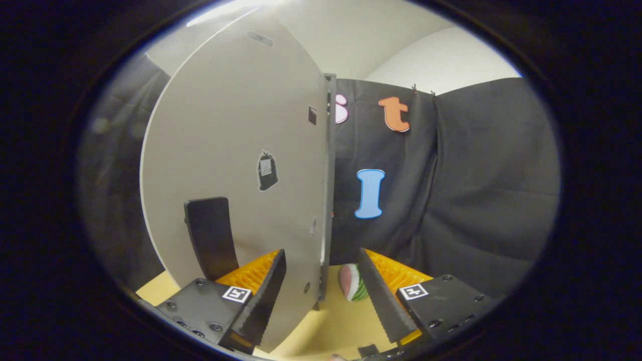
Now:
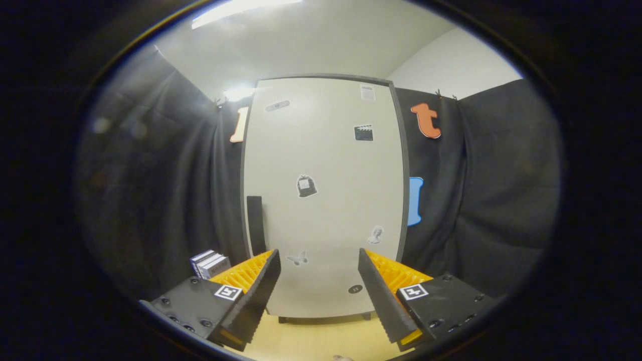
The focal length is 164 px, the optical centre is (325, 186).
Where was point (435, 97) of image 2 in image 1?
[410, 91]
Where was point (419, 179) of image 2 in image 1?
[380, 172]
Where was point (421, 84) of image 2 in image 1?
[397, 80]
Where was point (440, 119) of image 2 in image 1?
[410, 113]
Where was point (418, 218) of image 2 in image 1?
[378, 212]
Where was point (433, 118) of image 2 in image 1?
[403, 112]
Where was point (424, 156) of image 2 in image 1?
[387, 149]
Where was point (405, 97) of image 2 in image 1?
[375, 90]
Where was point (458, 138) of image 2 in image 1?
[429, 133]
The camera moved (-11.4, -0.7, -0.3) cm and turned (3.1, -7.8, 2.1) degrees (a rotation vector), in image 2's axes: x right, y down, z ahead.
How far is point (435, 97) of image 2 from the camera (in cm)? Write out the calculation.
In image 1: (410, 91)
Lens distortion: too large to triangulate
Estimated depth ≈ 74.9 cm
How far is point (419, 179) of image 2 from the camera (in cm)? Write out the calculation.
In image 1: (380, 172)
Lens distortion: too large to triangulate
Estimated depth ≈ 81.6 cm
